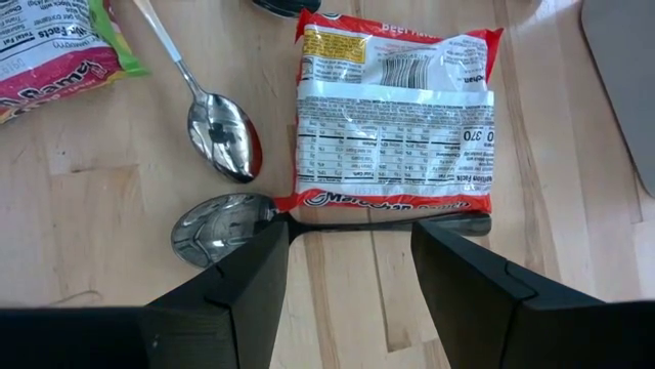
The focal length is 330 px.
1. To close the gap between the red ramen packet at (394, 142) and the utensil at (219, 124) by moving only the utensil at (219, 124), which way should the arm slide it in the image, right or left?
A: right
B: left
A
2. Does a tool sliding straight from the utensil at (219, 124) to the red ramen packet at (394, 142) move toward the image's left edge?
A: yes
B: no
B
